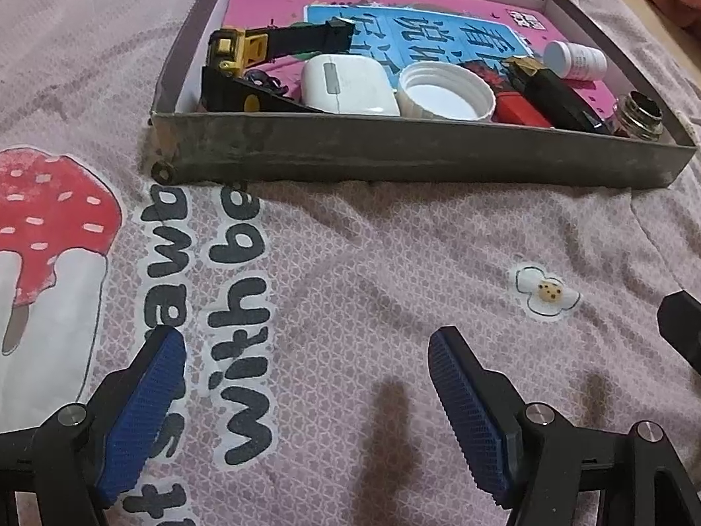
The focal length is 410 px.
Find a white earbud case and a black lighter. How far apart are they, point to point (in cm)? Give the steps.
White earbud case: pixel (347, 86), depth ≈ 18.0 cm
Black lighter: pixel (555, 99), depth ≈ 18.9 cm
Gap across the image ≈ 11.9 cm
Depth gap = 18.9 - 18.0 = 0.9 cm
Total distance = √(gap across the image² + depth gap²) = √(11.9² + 0.9²) = 11.9 cm
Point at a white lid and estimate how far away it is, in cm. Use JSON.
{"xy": [443, 92], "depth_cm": 19.6}
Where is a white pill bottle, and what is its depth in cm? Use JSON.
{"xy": [575, 59], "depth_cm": 21.9}
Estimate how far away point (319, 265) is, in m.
0.16
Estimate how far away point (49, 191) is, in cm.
16.6
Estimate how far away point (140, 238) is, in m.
0.16
